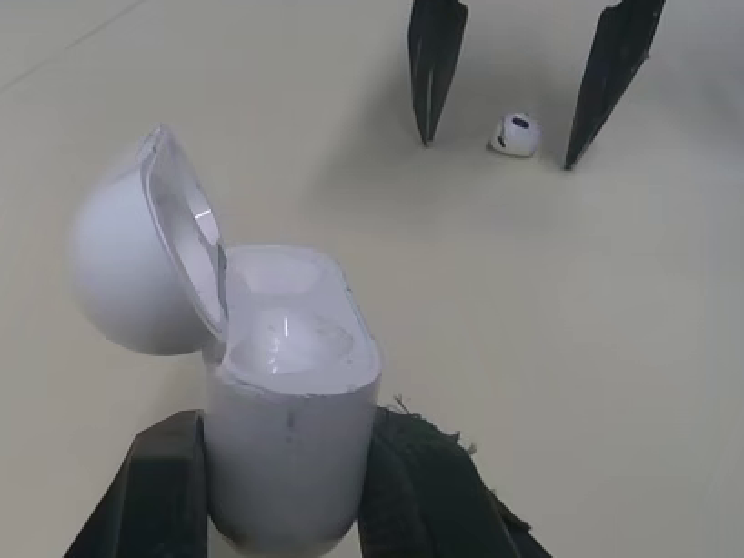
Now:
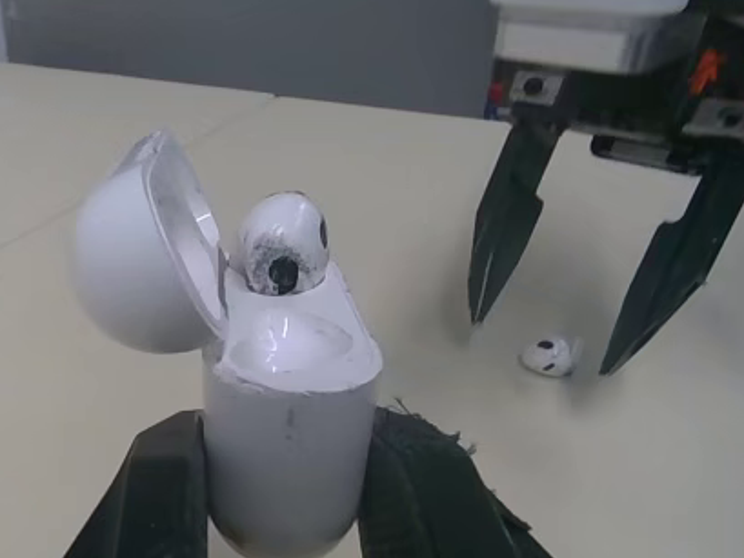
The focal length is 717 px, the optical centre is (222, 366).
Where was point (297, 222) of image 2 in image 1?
moved
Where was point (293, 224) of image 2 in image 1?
moved
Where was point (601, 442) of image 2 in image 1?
[574, 215]
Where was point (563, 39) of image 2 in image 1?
out of view
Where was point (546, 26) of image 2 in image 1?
out of view
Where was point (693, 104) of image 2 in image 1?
out of view
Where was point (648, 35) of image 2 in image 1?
out of view
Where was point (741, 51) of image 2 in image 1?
out of view
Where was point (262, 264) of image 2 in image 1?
moved
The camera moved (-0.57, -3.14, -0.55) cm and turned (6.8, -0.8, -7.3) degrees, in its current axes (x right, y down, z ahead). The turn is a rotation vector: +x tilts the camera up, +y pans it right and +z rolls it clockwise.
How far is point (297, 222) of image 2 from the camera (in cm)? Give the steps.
Match in image 1: it moved, so can't triangulate
Depth ≈ 8.2 cm
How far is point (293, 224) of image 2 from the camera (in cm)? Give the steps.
Match in image 1: it moved, so can't triangulate
Depth ≈ 8.1 cm
